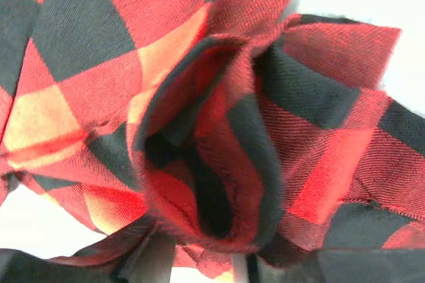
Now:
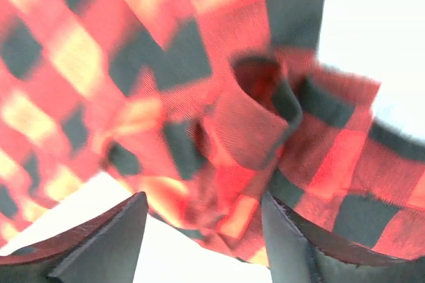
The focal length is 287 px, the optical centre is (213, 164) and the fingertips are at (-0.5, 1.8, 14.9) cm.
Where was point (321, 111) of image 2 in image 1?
[303, 102]
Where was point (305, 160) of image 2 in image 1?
[283, 174]
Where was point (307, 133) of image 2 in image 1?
[283, 136]
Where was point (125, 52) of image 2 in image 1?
out of view
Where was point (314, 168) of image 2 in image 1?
[297, 184]
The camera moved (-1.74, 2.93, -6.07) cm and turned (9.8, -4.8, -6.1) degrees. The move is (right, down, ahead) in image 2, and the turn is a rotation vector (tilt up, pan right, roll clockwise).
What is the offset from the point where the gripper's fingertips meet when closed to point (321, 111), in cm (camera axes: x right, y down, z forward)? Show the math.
Same point in image 1: (303, 102)
Lens distortion: small
With the camera's turn undone = (303, 102) rotated by (-9.8, 4.8, 6.1) degrees = (332, 162)
Shift in y = 162 − 111 = 51 px
Pixels from centre = 162 − 164 = -2 px
Depth = (focal length × move down − pixels from centre × move ahead) / shift = (287 × 2.93 − (-2) × (-6.07)) / 51 = (840.91 − 12.14) / 51 = 828.77 / 51 = 16.3 cm
Right of the camera = (x − centre x) × depth / focal length = (321 − 213) × 16.3 / 287 = 6.1 cm
Down from the camera = (y − centre y) × depth / focal length = (111 − 164) × 16.3 / 287 = -3.0 cm
From the fingertips = (right, down, depth) − fingertips = (6.1, -3.0, 16.3) − (-0.5, 1.8, 14.9) = (6.6, -4.8, 1.4) cm
Between the fingers? no
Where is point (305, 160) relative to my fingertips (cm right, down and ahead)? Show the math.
Same point in image 1: (283, 174)
Lens distortion: small
With the camera's turn undone = (283, 174) rotated by (-9.8, 4.8, 6.1) degrees = (307, 234)
Shift in y = 234 − 160 = 74 px
Pixels from centre = 234 − 164 = 70 px
Depth = (focal length × move down − pixels from centre × move ahead) / shift = (287 × 2.93 − 70 × (-6.07)) / 74 = (840.91 − (-424.9)) / 74 = 1265.81 / 74 = 17.1 cm
Right of the camera = (x − centre x) × depth / focal length = (305 − 213) × 17.1 / 287 = 5.5 cm
Down from the camera = (y − centre y) × depth / focal length = (160 − 164) × 17.1 / 287 = -0.2 cm
From the fingertips = (right, down, depth) − fingertips = (5.5, -0.2, 17.1) − (-0.5, 1.8, 14.9) = (6.0, -2.0, 2.2) cm
Between the fingers? no
